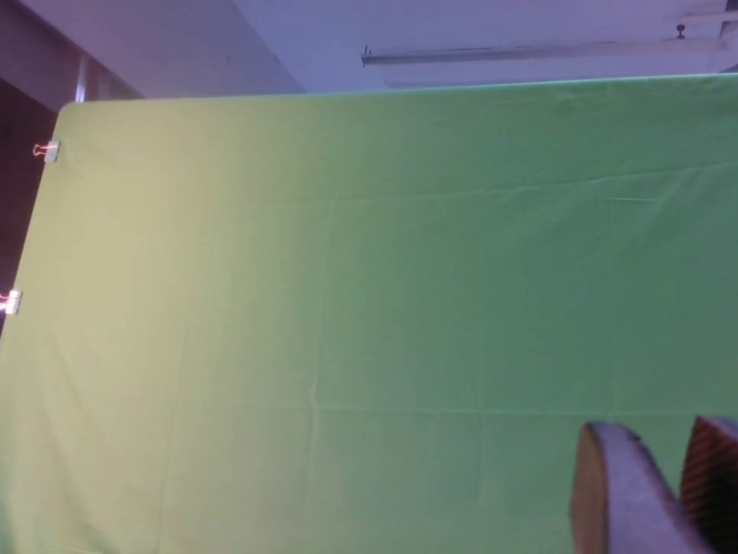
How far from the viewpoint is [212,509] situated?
80.3cm

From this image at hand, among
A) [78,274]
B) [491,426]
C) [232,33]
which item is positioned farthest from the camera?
[232,33]

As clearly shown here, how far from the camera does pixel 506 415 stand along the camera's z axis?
0.71 meters

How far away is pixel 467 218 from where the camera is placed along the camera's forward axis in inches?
30.81

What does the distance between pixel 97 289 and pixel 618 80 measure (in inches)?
27.19

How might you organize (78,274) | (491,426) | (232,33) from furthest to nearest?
(232,33) → (78,274) → (491,426)

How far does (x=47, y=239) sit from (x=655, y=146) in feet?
2.57

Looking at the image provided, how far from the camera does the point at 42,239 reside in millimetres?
979

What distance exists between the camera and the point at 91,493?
859 mm

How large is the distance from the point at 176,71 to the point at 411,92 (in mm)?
2504

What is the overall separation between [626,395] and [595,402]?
30mm

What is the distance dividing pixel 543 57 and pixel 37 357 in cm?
254.2

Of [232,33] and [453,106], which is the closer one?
[453,106]

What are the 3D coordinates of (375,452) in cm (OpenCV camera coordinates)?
(0.7, 19.1, 75.5)

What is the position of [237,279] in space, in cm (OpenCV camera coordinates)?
(-16.2, 0.3, 86.6)

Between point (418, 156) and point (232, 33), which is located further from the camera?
point (232, 33)

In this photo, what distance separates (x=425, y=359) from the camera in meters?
0.76

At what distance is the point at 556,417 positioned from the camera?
69.7 cm

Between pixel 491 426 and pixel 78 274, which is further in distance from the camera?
pixel 78 274

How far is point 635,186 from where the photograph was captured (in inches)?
28.60

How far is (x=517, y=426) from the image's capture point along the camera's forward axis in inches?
27.89

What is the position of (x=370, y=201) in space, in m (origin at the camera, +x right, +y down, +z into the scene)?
(0.002, -0.090, 0.830)

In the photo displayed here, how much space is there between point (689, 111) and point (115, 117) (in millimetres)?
736
